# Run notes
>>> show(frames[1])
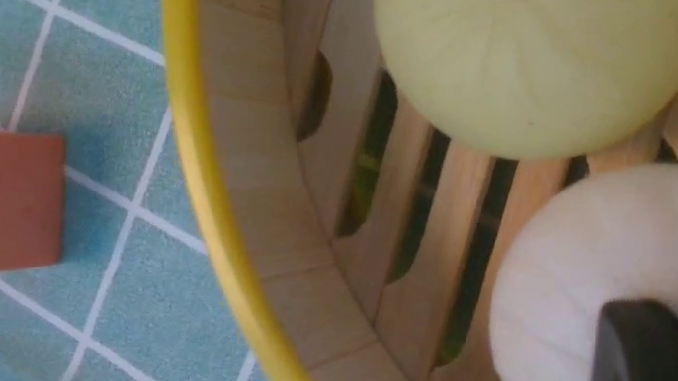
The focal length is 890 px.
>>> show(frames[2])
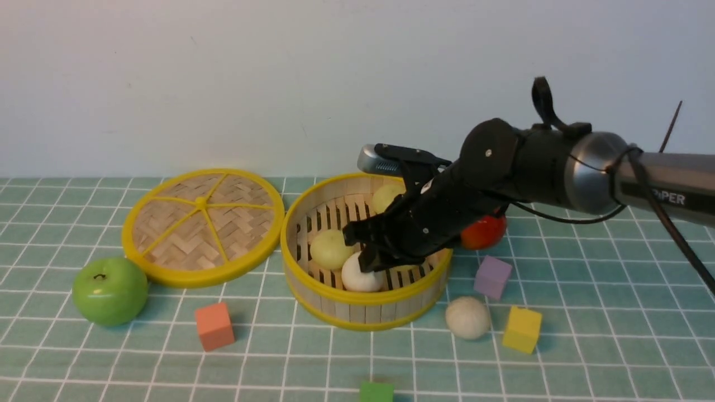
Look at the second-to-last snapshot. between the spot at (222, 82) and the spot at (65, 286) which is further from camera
spot at (65, 286)
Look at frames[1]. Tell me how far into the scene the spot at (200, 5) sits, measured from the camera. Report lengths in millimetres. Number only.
160
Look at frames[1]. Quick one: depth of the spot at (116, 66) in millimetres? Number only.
253
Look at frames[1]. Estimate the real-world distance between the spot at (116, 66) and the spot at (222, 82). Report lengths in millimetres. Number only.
100
